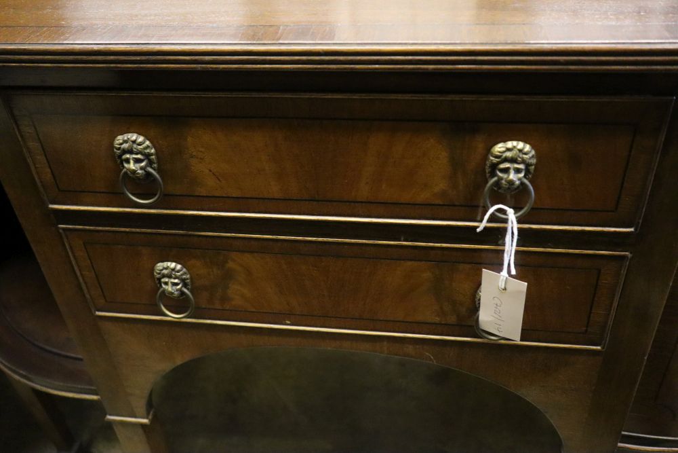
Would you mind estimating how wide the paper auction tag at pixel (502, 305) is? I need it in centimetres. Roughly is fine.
4 centimeters.
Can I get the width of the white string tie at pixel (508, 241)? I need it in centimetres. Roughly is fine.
4 centimeters.
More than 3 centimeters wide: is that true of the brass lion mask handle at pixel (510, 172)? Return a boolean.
True
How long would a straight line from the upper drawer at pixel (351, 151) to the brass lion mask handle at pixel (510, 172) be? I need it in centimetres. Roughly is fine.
14 centimeters.
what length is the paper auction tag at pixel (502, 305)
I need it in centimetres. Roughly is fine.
6 centimeters.
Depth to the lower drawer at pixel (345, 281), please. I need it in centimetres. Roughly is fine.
79 centimeters.
